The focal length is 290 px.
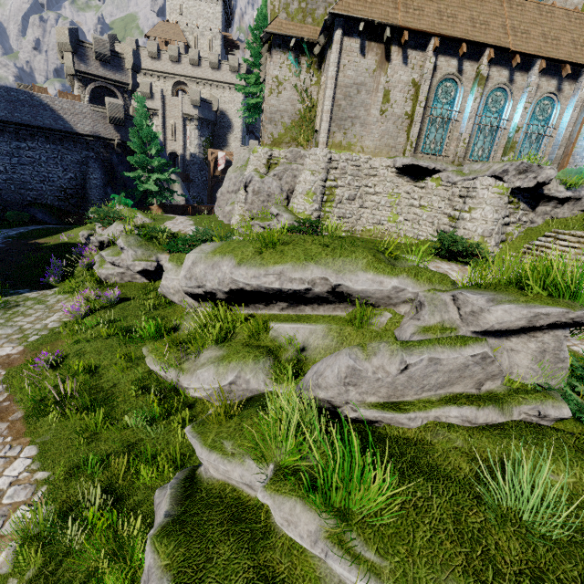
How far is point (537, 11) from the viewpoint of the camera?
15797mm

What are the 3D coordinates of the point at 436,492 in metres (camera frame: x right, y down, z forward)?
(1.41, 1.96, 2.85)

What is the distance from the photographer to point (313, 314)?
746cm

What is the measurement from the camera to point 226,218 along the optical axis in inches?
797

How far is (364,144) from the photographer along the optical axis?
53.2 feet

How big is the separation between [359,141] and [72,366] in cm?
1634

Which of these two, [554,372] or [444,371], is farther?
[554,372]

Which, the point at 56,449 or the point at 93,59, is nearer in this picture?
the point at 56,449

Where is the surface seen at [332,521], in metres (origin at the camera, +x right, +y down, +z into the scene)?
(0.36, 2.05, 2.61)

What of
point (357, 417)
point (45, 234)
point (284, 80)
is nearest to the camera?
point (357, 417)

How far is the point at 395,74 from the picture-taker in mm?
15188

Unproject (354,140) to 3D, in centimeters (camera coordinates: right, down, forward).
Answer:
(345, -832, 1609)

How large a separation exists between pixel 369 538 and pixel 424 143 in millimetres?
18902

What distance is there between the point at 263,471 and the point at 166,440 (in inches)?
133

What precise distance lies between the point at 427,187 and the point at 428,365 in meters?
14.0

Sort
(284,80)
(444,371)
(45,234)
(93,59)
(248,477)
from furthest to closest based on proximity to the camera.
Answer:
(93,59) → (45,234) → (284,80) → (444,371) → (248,477)

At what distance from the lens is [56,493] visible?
4590mm

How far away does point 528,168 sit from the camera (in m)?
12.1

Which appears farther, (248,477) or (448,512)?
(248,477)

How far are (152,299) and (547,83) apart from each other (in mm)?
23015

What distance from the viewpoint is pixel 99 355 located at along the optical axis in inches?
303

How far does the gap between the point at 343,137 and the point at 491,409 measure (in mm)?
15704

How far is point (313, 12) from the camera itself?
16344mm
